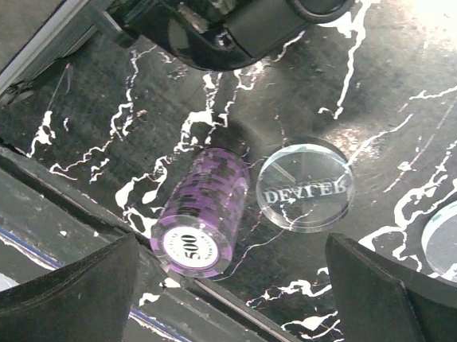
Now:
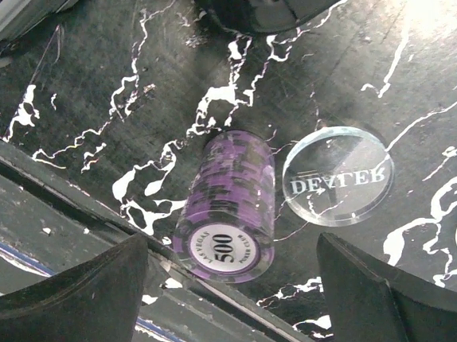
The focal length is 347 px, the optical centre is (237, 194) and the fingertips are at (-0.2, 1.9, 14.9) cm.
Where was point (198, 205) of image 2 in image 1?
[170, 211]
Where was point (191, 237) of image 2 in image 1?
[164, 237]
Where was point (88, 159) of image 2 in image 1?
[95, 172]
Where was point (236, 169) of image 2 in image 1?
[205, 181]
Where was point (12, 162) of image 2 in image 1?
[36, 174]
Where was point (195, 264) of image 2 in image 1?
[169, 260]
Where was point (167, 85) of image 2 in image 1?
[156, 110]
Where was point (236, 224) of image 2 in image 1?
[197, 227]
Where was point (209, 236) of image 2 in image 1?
[178, 237]
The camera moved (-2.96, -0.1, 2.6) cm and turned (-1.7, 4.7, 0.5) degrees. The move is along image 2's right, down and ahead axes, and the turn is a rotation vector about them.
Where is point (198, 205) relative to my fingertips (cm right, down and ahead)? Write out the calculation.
Match in image 1: (170, 211)
Lens distortion: small
With the camera's turn undone = (170, 211) rotated by (1.7, -4.7, -0.5) degrees = (140, 202)
Parallax in x = 140 - 198 = -58 px
Pixels from centre = 140 - 237 = -97 px
Depth = (focal length * move right - pixels from centre * move ahead) / parallax = (347 * (-2.96) - (-97) * 2.6) / (-58) = (-1027.12 - (-252.2)) / (-58) = -774.92 / (-58) = 13.4 cm
Right of the camera = (x - centre x) * depth / focal length = (198 - 237) * 13.4 / 347 = -1.5 cm
Down from the camera = (y - centre y) * depth / focal length = (205 - 194) * 13.4 / 347 = 0.4 cm
From the fingertips = (right, down, depth) - fingertips = (-1.5, 0.4, 13.4) - (-0.2, 1.9, 14.9) = (-1.3, -1.5, -1.5) cm
Would the fingertips close on that exact spot? no
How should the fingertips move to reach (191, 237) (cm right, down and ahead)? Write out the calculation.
Match in image 1: (164, 237)
Lens distortion: small
With the camera's turn undone = (164, 237) rotated by (1.7, -4.7, -0.5) degrees = (134, 228)
Parallax in x = 134 - 191 = -57 px
Pixels from centre = 134 - 237 = -103 px
Depth = (focal length * move right - pixels from centre * move ahead) / parallax = (347 * (-2.96) - (-103) * 2.6) / (-57) = (-1027.12 - (-267.8)) / (-57) = -759.32 / (-57) = 13.3 cm
Right of the camera = (x - centre x) * depth / focal length = (191 - 237) * 13.3 / 347 = -1.8 cm
Down from the camera = (y - centre y) * depth / focal length = (237 - 194) * 13.3 / 347 = 1.6 cm
From the fingertips = (right, down, depth) - fingertips = (-1.8, 1.6, 13.3) - (-0.2, 1.9, 14.9) = (-1.6, -0.3, -1.6) cm
Would the fingertips close on that exact spot? maybe
